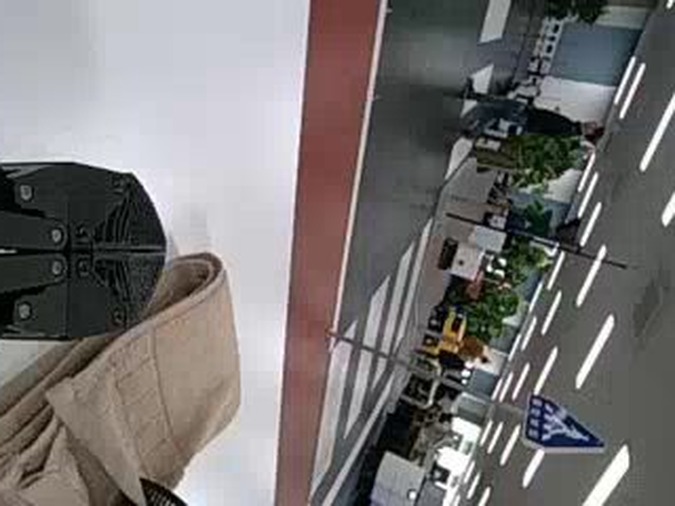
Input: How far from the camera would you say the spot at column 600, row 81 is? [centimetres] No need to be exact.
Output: It's 1297 cm away.
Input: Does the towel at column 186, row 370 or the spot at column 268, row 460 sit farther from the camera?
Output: It would be the spot at column 268, row 460.
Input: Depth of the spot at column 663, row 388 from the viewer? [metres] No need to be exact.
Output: It's roughly 4.14 m from the lens.
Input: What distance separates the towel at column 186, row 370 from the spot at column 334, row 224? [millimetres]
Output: Close to 2786 mm.
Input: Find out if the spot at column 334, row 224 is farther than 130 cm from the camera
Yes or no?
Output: Yes
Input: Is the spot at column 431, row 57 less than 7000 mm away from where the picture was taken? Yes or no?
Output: Yes
